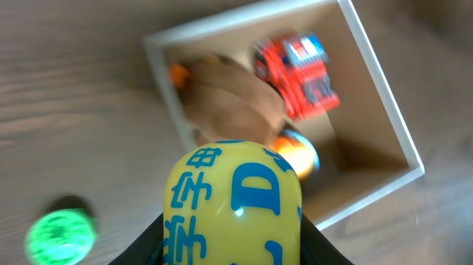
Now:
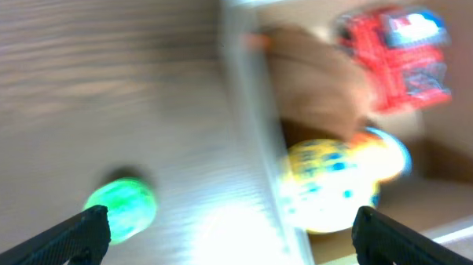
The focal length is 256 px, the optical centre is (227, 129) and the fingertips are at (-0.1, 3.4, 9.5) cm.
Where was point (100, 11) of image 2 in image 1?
[38, 51]
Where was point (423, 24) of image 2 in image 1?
[310, 46]
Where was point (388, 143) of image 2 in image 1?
[303, 145]
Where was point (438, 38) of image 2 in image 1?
[321, 56]
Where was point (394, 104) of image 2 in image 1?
[302, 113]
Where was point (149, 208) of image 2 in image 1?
[87, 235]
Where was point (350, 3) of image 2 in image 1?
[259, 33]
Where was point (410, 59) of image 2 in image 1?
[306, 74]
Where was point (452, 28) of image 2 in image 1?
[331, 48]
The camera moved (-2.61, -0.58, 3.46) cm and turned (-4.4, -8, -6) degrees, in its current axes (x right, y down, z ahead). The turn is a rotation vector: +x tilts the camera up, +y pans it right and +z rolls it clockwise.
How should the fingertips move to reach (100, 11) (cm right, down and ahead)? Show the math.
Same point in image 1: (38, 51)
Lens distortion: small
Without the rotation = (38, 51) rotated by (4.4, 8, 6) degrees = (93, 20)
Shift in y = 20 − 11 = 9 px, too small to triangulate
Depth by eye ≈ 25.1 cm
Right of the camera ≈ -12.6 cm
Down from the camera ≈ -11.8 cm
Offset = (right, down, depth) − fingertips = (-12.6, -11.8, 25.1) − (-0.1, 3.4, 9.5) = (-12.5, -15.2, 15.6) cm
Would the fingertips close on that exact spot? no
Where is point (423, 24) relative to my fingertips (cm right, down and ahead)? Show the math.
Same point in image 1: (310, 46)
Lens distortion: small
Without the rotation = (310, 46) rotated by (4.4, 8, 6) degrees = (365, 30)
Shift in x = 365 − 423 = -58 px
Pixels from centre = 365 − 227 = 138 px
Depth = (focal length × move right − pixels from centre × move ahead) / shift = (256 × (-2.61) − 138 × 3.46) / (-58) = (-668.16 − 477.48) / (-58) = -1145.64 / (-58) = 19.8 cm
Right of the camera ≈ 15.4 cm
Down from the camera ≈ -8.2 cm
Offset = (right, down, depth) − fingertips = (15.4, -8.2, 19.8) − (-0.1, 3.4, 9.5) = (15.5, -11.6, 10.3) cm
Would the fingertips close on that exact spot? no
